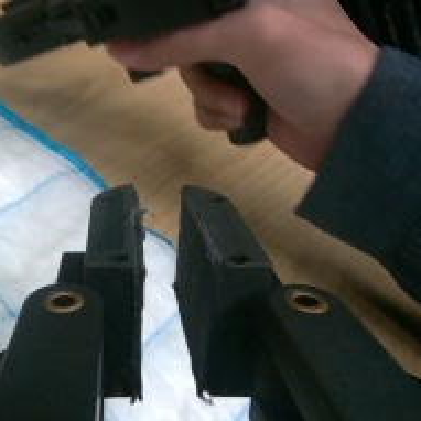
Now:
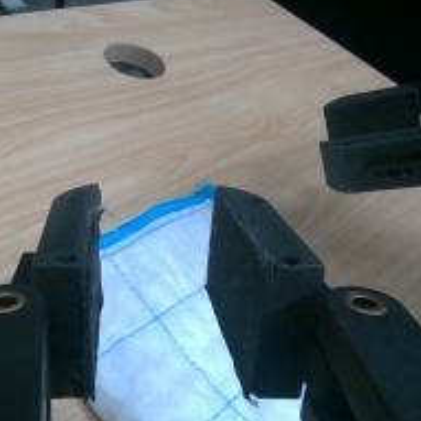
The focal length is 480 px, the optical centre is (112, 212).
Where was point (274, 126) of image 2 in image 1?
hidden
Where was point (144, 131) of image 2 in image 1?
out of view
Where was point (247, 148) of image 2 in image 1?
hidden
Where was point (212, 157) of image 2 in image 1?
out of view
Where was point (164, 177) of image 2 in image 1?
out of view
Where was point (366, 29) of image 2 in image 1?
out of view
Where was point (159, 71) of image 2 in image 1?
out of view
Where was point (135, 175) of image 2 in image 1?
out of view
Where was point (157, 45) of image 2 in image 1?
out of view
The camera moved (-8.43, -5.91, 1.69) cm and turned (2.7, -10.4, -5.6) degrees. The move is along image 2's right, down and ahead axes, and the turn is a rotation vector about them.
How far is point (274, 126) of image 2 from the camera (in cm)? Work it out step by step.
In image 1: hidden, so can't triangulate
Depth ≈ 36.0 cm
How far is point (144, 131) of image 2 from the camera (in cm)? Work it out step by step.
In image 1: out of view, so can't triangulate
Depth ≈ 31.9 cm
